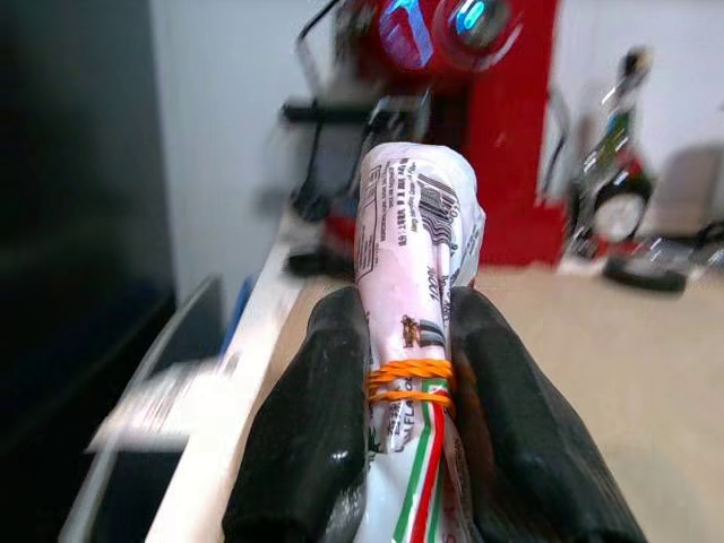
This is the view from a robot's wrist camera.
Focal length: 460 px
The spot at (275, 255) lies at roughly 503 millimetres from the camera.
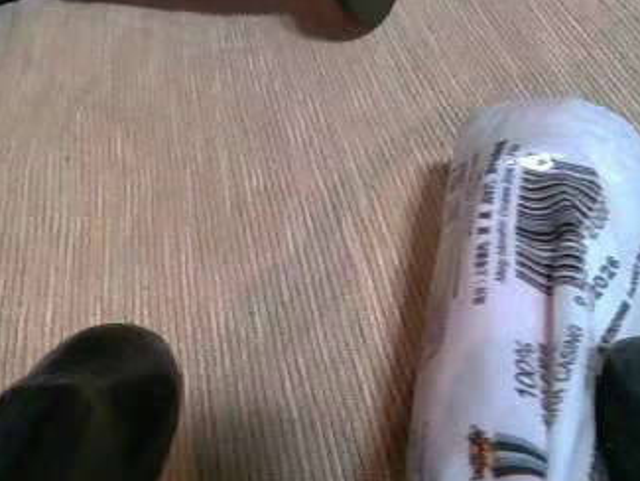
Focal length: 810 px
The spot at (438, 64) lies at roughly 194 millimetres from the camera.
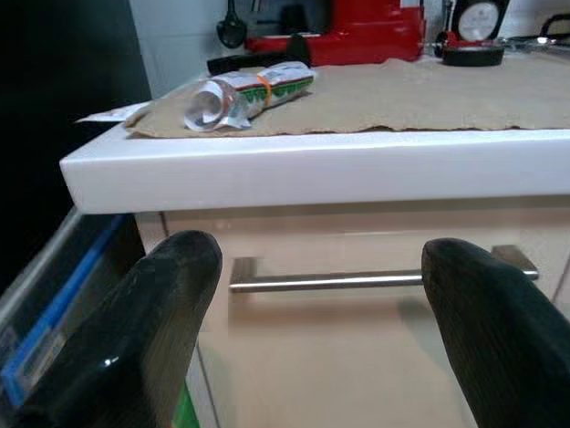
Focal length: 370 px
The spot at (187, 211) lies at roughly 241 millimetres from the camera.
